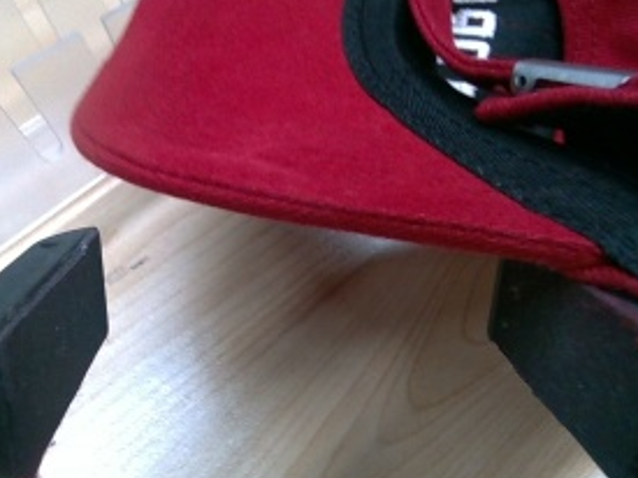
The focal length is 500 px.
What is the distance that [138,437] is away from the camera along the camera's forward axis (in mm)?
156

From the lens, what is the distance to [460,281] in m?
0.189

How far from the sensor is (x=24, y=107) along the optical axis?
0.581ft

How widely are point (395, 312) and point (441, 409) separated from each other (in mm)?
35

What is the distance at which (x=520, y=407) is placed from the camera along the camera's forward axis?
16.4 cm

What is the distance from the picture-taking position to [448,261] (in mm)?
194

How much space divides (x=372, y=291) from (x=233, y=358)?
0.183 ft

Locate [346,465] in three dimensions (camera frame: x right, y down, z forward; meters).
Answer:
(0.008, 0.068, 0.153)

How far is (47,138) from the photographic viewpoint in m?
0.190

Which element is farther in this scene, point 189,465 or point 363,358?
point 363,358

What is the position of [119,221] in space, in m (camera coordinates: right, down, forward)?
(-0.085, -0.007, 0.205)

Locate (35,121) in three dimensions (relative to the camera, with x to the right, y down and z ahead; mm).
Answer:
(-112, -46, 183)

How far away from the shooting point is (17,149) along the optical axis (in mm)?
183

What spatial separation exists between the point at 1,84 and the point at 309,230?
128 millimetres

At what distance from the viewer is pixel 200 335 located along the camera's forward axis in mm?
176

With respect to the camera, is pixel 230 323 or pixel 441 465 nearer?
pixel 441 465

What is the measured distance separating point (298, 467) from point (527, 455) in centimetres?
6.7

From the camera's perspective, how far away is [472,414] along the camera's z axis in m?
0.162

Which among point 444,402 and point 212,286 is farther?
point 212,286

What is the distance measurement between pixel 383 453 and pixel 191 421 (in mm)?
61

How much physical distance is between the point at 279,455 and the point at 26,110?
15.5 centimetres
